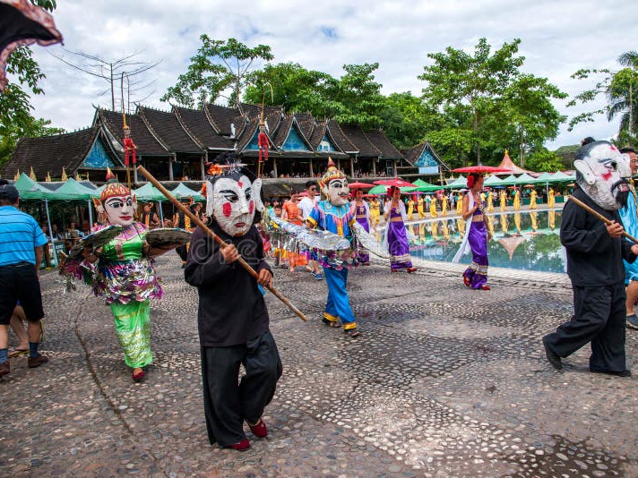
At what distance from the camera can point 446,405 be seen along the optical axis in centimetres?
320

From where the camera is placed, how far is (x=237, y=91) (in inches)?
1661

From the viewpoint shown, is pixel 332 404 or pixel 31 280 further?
pixel 31 280

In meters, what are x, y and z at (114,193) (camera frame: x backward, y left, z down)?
(-4.19, 1.87, -0.41)

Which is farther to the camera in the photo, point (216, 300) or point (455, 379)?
point (455, 379)

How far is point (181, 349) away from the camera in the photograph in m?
4.84

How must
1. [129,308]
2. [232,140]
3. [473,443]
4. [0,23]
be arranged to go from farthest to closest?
1. [232,140]
2. [129,308]
3. [473,443]
4. [0,23]

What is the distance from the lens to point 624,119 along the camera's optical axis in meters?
33.8

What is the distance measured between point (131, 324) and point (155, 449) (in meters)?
1.60

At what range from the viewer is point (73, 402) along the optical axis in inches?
143

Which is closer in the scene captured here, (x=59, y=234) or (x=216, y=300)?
(x=216, y=300)

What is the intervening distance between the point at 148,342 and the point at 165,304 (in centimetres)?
316

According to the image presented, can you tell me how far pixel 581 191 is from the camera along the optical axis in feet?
12.4

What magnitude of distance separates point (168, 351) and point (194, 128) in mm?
28345

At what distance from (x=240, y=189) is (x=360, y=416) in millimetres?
1741

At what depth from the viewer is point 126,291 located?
409 centimetres

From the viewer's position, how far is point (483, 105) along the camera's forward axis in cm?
3707

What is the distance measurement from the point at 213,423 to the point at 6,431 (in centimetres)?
162

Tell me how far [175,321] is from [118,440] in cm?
322

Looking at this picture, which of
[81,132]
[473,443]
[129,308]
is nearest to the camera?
[473,443]

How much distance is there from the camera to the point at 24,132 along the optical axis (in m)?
10.5

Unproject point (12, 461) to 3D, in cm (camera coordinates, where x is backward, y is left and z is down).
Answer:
(-280, 186, 136)

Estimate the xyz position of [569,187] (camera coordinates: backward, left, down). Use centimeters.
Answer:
(-3997, -2219, -457)
